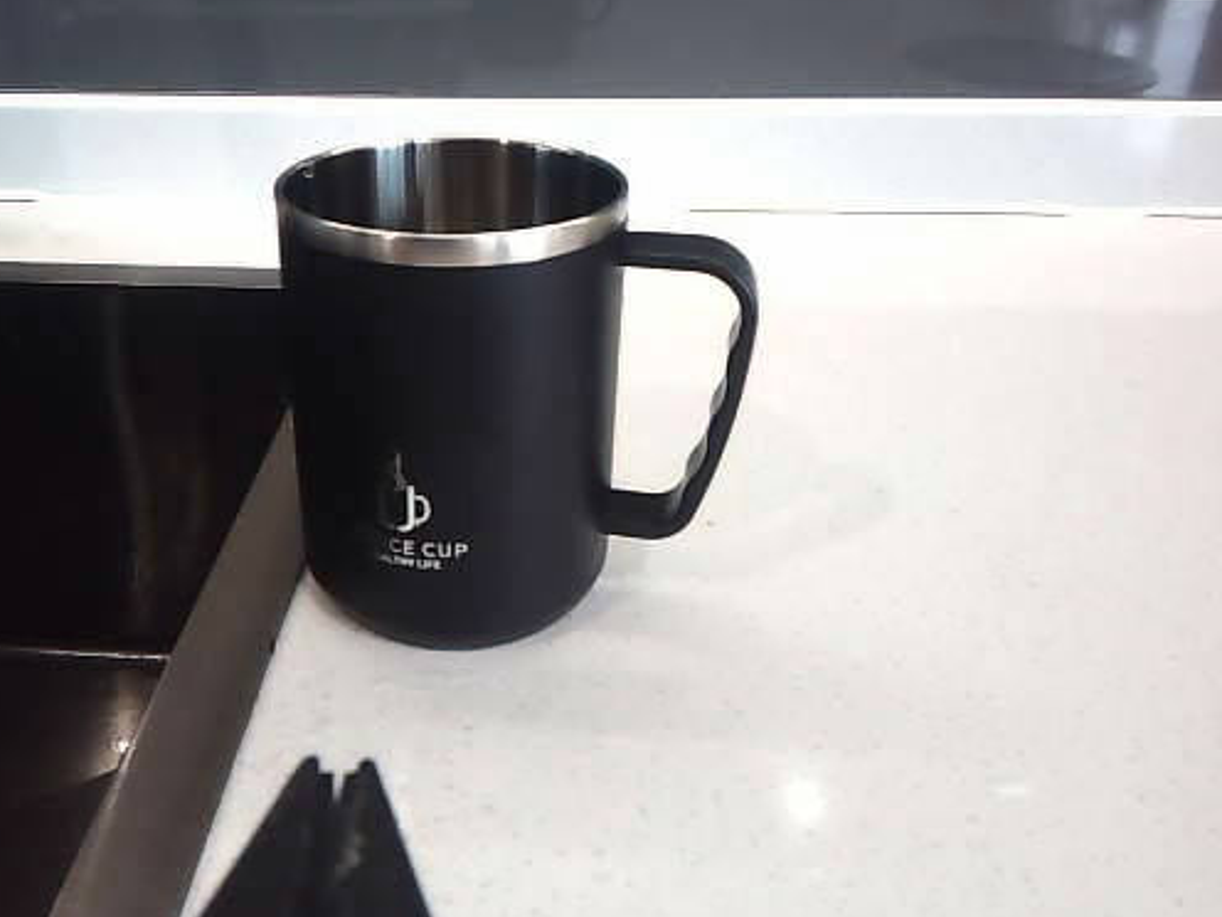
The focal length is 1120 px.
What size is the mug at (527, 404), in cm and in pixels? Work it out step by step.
Real span: about 12.2 cm
Edge pixels: (510, 141), (542, 626)
Span in pixels = sqrt((542 - 510)^2 + (626 - 141)^2) = 486 px
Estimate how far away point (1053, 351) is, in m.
0.437
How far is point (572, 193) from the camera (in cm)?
27.6
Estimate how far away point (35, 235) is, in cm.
57.1
